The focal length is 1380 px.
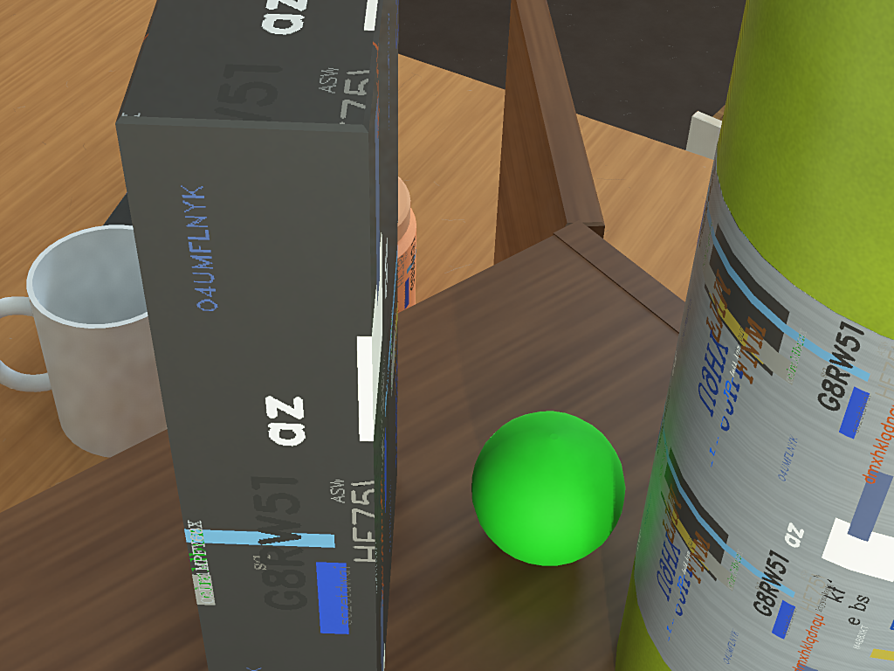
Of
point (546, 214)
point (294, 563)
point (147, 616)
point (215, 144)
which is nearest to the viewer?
point (215, 144)

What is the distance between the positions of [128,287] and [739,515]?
0.593 metres

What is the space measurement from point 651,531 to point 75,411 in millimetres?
524

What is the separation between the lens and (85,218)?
923mm

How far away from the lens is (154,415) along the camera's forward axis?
758 millimetres

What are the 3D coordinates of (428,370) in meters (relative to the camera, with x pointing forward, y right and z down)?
(0.415, -0.006, 0.010)

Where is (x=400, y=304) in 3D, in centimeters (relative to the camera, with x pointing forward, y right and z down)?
(80.0, -2.7, -1.8)

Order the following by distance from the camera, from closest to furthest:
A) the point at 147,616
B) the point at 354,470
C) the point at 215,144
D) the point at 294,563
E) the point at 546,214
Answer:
the point at 215,144 < the point at 354,470 < the point at 294,563 < the point at 147,616 < the point at 546,214

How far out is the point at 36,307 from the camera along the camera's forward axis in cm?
71.3

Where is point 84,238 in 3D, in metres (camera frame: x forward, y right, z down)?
(0.759, -0.200, -0.053)

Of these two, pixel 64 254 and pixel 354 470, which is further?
pixel 64 254

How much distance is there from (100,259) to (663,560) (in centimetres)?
55.1

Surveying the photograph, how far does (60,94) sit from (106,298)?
295 mm

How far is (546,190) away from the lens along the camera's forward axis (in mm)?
504

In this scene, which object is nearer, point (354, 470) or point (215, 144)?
point (215, 144)

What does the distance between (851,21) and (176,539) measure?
0.243 metres

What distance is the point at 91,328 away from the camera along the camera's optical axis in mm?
703

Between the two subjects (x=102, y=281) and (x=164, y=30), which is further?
(x=102, y=281)

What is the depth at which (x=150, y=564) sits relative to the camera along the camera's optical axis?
361mm

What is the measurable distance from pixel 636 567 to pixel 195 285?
13.7 cm

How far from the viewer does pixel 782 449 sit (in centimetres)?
23.3

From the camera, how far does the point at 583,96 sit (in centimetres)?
237.8

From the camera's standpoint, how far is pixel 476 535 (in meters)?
0.371
